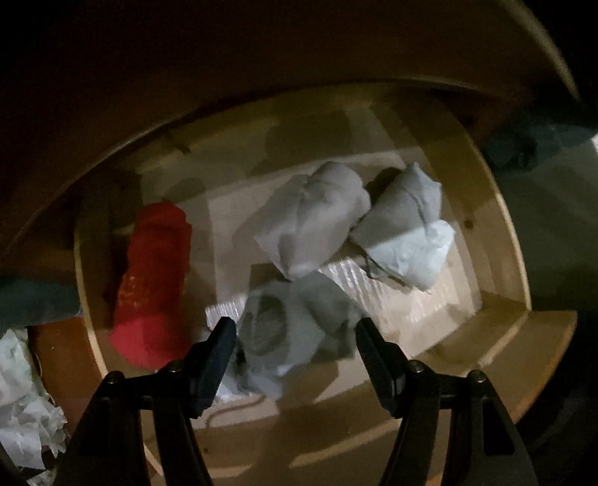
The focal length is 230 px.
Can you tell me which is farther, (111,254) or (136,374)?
(111,254)

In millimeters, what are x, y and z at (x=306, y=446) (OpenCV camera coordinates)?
(8, 128, 117)

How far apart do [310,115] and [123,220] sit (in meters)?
0.23

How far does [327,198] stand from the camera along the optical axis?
158 mm

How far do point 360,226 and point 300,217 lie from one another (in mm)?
55

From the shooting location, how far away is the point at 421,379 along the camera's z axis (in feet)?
0.21

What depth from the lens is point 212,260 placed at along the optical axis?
0.19m

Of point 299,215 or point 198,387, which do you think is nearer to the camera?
point 198,387

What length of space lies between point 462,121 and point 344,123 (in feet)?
0.43

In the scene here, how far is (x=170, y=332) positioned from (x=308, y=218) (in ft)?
0.40

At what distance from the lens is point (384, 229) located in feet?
0.57

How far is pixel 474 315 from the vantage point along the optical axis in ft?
0.63

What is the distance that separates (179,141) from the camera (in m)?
0.19

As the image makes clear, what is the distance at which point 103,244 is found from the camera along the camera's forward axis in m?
0.15

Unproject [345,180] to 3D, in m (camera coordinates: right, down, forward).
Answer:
(0.038, -0.058, 0.162)

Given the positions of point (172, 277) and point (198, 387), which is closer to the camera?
point (198, 387)

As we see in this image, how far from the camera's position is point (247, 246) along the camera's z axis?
194mm

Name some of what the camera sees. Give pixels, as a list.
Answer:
- drawer (497, 239)
